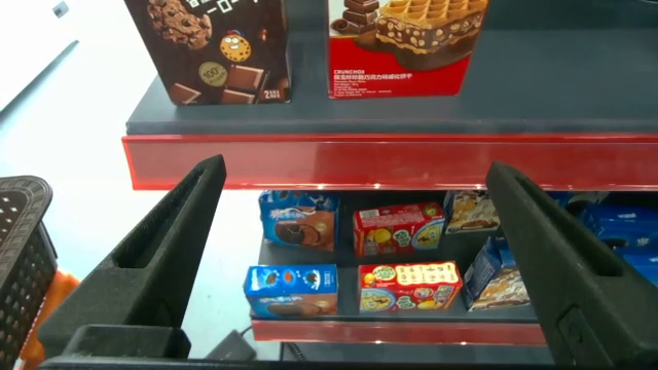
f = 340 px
Question: Along whichever side is longest, how long is the red carton? Measure in meters. Roughly is fine.
Answer: I'd put the red carton at 0.15 metres.

Question: So how far away from us is the red carton in this picture? Measure in meters. Roughly is fine.
Answer: Looks like 0.56 metres.

